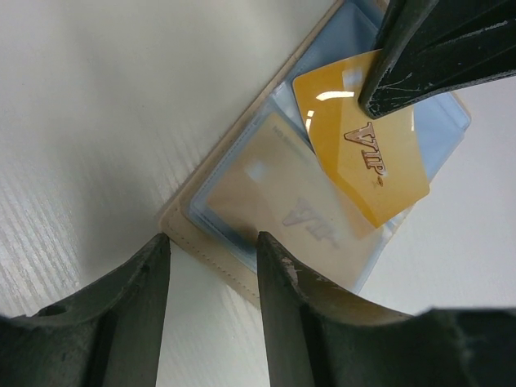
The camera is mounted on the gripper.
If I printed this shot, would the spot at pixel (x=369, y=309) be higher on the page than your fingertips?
No
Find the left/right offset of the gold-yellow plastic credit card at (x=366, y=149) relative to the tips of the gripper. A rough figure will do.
7 cm right
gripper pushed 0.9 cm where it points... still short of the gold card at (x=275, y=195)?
Yes
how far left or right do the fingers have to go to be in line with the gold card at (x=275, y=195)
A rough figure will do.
3 cm right
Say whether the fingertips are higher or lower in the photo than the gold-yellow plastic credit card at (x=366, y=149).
Lower
